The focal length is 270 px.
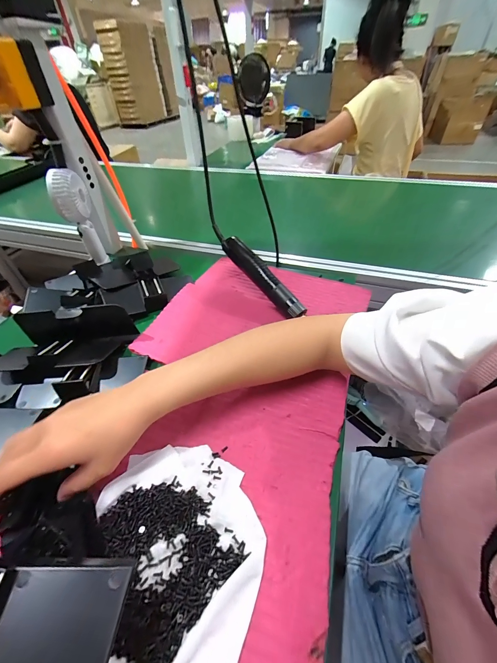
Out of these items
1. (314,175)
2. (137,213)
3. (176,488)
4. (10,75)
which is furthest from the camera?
(137,213)

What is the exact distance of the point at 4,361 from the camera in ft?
1.31

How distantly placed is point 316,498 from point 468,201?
4.457 ft

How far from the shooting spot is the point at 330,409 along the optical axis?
0.34 meters

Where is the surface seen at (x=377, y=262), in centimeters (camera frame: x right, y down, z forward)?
(60.4, -32.3, 128.5)

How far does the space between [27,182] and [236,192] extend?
800 mm

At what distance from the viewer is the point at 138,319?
1.586 ft

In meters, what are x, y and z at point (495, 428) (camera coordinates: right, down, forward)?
(0.182, 0.071, 0.203)

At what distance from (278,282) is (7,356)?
42.4cm

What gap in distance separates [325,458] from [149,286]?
399 millimetres

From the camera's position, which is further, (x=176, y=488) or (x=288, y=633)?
(x=176, y=488)

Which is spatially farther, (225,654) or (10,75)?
(10,75)

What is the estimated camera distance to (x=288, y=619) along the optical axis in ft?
0.71

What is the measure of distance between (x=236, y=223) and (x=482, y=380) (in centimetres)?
134.0

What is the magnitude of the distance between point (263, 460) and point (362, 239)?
3.856ft

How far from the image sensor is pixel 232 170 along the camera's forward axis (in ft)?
3.65

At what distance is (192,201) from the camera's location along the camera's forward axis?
4.516ft

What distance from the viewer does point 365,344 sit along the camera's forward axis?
0.913 ft

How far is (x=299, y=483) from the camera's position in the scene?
283mm

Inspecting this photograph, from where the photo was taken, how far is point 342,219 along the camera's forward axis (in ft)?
3.80

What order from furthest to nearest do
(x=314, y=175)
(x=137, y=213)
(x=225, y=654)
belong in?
(x=137, y=213)
(x=314, y=175)
(x=225, y=654)

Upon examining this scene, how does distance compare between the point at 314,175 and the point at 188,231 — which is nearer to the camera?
the point at 314,175

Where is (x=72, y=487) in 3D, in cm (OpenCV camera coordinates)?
(-16.1, 14.2, 25.1)
